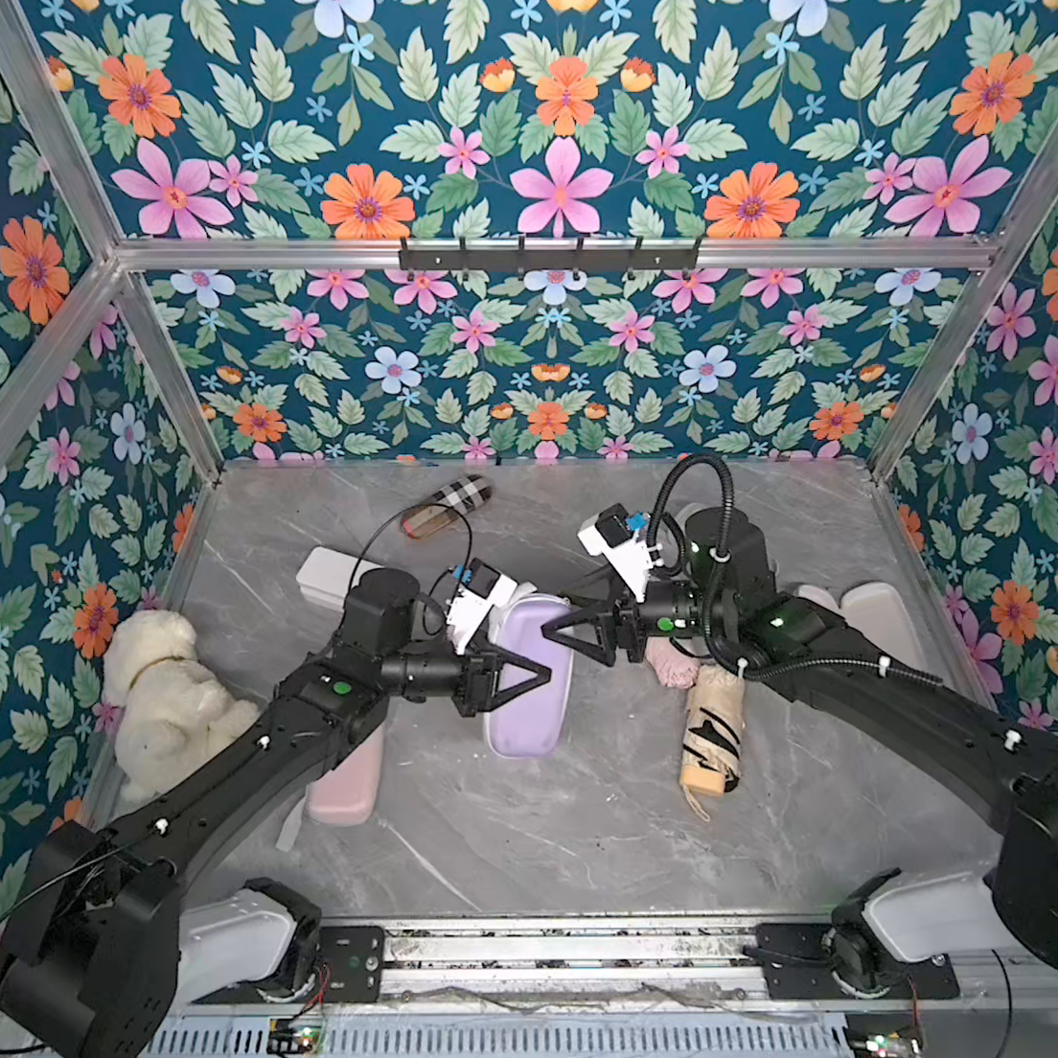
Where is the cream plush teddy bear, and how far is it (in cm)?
(175, 719), 82.7 cm
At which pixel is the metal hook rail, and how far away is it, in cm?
(461, 260), 93.6 cm
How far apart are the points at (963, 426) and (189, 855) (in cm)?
113.8
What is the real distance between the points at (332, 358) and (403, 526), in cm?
28.7
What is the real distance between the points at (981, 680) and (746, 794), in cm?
43.2
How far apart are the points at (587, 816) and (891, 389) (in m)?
0.838
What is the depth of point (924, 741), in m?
0.499
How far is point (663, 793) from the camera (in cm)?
87.4
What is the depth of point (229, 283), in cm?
99.9
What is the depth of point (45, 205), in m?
0.844
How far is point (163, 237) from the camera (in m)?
0.944
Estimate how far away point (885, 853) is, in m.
0.839
